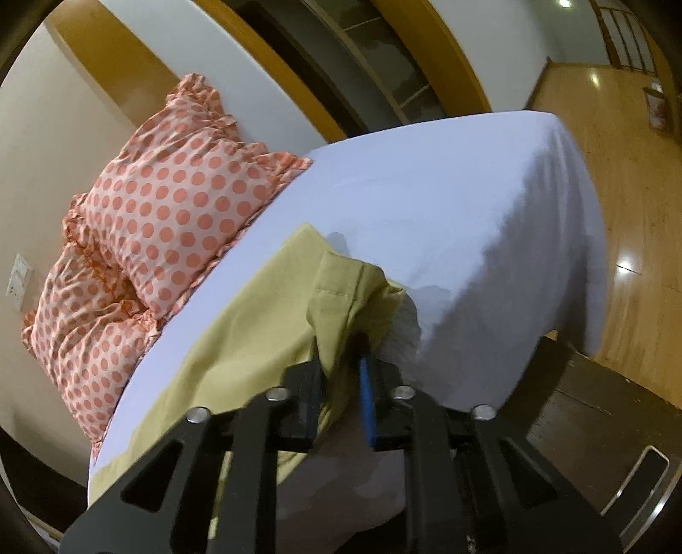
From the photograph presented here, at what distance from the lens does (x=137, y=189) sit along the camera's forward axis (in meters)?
0.38

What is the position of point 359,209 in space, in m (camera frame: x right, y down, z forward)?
(0.019, -0.064, 0.244)

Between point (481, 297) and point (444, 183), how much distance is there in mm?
109

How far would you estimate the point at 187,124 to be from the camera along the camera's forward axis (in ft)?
1.35

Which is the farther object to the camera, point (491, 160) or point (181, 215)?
point (181, 215)

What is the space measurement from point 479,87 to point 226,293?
64.73 inches

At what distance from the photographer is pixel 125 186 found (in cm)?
36.8

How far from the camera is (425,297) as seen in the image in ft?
0.45

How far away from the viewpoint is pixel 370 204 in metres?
0.24

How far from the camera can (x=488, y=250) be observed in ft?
0.42

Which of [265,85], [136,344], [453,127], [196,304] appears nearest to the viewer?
[453,127]

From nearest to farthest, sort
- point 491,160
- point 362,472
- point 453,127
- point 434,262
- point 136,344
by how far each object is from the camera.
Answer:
point 362,472 < point 434,262 < point 491,160 < point 453,127 < point 136,344

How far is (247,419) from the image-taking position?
0.06 metres

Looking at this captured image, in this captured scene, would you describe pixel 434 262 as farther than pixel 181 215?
No

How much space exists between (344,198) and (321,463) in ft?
0.83

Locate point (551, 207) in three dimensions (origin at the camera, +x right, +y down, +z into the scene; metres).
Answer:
(0.160, -0.052, 0.146)

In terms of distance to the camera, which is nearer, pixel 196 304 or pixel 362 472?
pixel 362 472

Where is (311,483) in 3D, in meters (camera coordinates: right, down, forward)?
(-0.016, 0.114, 0.110)

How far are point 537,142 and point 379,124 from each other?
7.383 ft

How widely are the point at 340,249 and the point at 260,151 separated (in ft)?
1.45

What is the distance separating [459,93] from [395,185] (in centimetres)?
149.0

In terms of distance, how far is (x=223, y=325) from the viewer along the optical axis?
195 millimetres

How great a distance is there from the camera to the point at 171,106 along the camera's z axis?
1.291 feet
